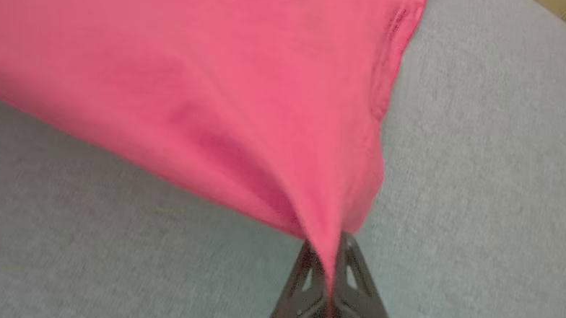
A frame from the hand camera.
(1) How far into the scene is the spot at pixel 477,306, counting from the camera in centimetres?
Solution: 18.0 cm.
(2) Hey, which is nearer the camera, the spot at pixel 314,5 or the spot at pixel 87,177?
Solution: The spot at pixel 87,177.
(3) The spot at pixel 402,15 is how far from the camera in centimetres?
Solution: 24.4 cm.
